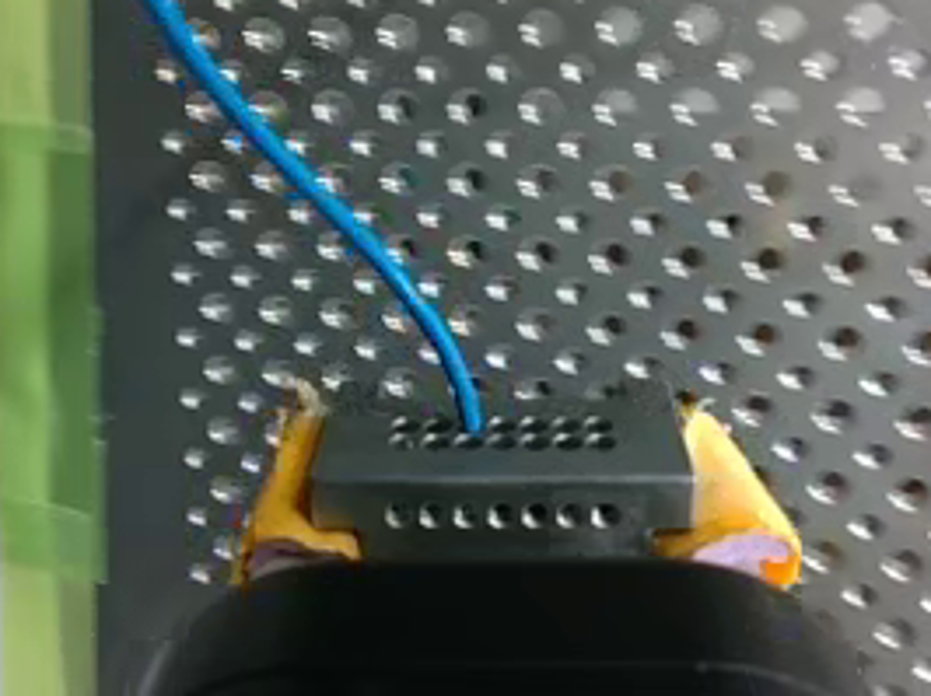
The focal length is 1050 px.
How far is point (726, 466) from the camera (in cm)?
12.7
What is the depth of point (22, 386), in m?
0.347
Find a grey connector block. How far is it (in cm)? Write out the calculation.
Pixel: (558, 487)
Edge pixels: (312, 477), (686, 468)
Size in the image = sqrt((686 - 312)^2 + (477 - 468)^2) = 374 px
Physical size ≈ 4.2 cm
Depth = focal length * physical size / size in the image = 1050 * 4.2 / 374 = 11.8 cm
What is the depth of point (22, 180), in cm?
32.9
